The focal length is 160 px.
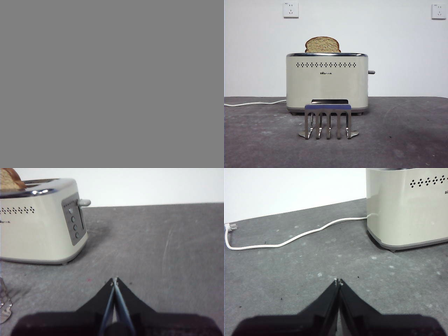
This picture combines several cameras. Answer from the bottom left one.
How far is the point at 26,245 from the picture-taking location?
36.3cm

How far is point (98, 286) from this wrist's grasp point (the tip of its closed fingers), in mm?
204

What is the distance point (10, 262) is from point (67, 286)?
212mm

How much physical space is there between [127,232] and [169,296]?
28.1 centimetres

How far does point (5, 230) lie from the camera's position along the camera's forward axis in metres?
0.351

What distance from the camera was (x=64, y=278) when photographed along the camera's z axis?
0.352 meters

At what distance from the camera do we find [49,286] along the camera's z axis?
1.092ft

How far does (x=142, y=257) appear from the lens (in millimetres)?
391

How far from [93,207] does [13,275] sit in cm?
51.9

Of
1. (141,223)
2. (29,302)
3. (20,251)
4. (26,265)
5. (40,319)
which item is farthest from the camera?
(141,223)

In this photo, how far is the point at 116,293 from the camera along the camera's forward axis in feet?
0.366

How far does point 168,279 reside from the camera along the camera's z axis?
0.317m

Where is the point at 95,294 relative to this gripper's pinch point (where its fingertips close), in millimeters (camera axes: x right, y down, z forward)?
(-39, 53, 180)

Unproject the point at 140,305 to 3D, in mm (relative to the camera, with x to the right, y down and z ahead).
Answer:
(14, 30, 87)

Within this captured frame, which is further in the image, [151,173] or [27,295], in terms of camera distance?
[151,173]

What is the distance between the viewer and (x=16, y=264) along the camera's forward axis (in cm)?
41.7

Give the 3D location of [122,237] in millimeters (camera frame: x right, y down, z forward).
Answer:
(26, -44, 492)

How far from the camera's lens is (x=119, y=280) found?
0.124m

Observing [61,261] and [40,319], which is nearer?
[40,319]

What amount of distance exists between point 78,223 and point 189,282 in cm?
28.1

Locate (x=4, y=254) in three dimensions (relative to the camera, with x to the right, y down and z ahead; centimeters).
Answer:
(-28.0, 0.9, 40.1)

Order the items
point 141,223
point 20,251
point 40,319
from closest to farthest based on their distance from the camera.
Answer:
point 40,319
point 20,251
point 141,223

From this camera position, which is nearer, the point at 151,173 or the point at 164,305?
the point at 164,305

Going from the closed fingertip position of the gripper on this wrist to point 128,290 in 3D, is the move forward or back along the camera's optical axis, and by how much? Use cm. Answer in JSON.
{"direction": "back", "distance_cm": 1.8}

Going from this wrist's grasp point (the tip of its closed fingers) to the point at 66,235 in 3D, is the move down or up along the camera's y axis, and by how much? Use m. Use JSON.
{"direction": "up", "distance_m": 0.065}

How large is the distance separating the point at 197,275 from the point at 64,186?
329 mm

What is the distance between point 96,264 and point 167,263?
0.546 ft
